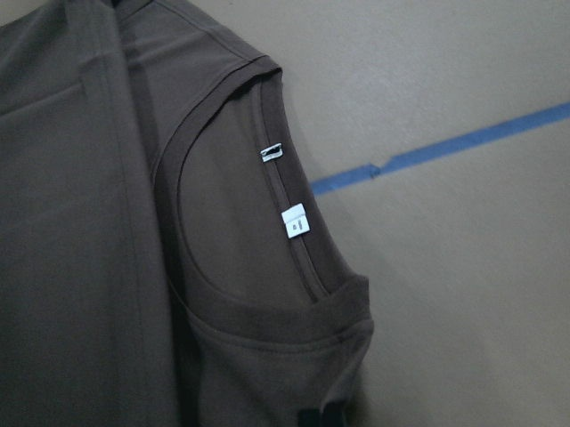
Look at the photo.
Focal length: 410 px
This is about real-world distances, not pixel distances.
The straight-line distance between point x=293, y=318 and point x=306, y=222 is 5.3 cm.
From where the picture was taken, point x=293, y=318 is about 20.4 cm away.
The camera depth at point x=306, y=222 is 22.8 cm.
Of point x=147, y=33 and point x=347, y=100, the one nearer the lens is point x=347, y=100.
Looking through the camera, point x=358, y=28 is about 29.2 cm away.
Of point x=211, y=44 and point x=394, y=135, the camera is farther from point x=211, y=44.
